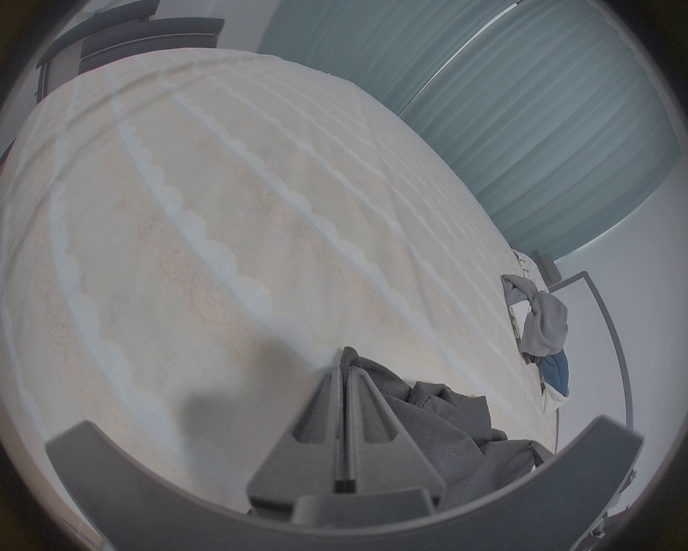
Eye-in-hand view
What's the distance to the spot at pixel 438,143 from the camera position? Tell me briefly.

1036 mm from the camera.

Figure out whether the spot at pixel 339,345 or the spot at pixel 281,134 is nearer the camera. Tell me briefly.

The spot at pixel 339,345, it seems.

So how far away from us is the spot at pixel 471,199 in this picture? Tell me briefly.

723 mm, roughly.

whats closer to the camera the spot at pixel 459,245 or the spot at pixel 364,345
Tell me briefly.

The spot at pixel 364,345 is the nearer one.

